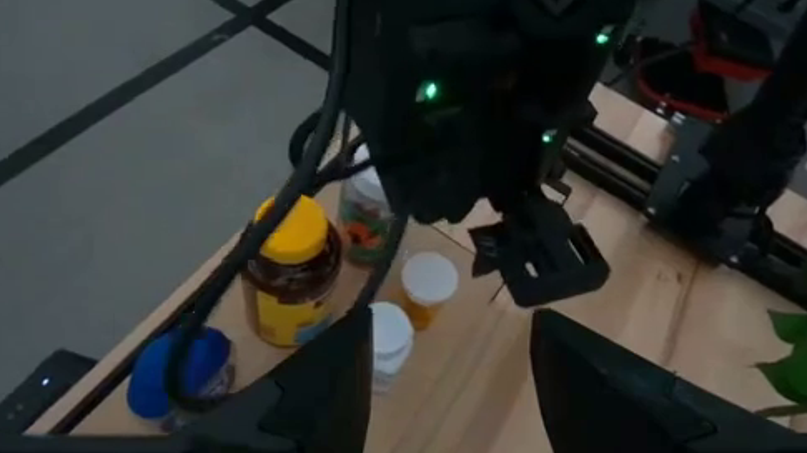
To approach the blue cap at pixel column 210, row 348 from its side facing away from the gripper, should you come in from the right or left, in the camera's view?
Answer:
Left.
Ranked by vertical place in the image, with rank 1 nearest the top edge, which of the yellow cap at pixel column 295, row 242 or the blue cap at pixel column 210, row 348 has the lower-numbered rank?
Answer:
The yellow cap.
